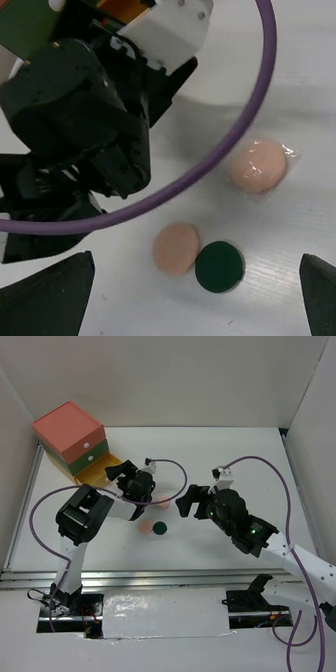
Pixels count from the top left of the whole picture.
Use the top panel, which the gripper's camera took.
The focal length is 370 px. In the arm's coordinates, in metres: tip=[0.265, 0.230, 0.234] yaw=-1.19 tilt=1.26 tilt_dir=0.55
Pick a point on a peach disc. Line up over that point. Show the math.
Peach disc: pixel (177, 248)
Spot straight below the gripper: (310, 310)
Gap right in the picture ≈ -0.135 m
Gap up in the picture ≈ 0.069 m
Picture right, in the arm's axes = (cos(yaw), sin(yaw)) = (cos(-1.19), sin(-1.19)) = (0.372, -0.928)
Picture up, in the arm's axes = (-sin(yaw), cos(yaw)) = (0.928, 0.372)
Move = gap right × picture right + gap up × picture up = -0.135 × (0.372, -0.928) + 0.069 × (0.928, 0.372) = (0.014, 0.151) m
Goal = tip + move = (0.265, 0.230) + (0.014, 0.151) = (0.279, 0.381) m
Length of the move = √(0.014² + 0.151²) = 0.152 m
Lined up to begin with (within 0.02 m)? 0.152 ≥ 0.02, so no
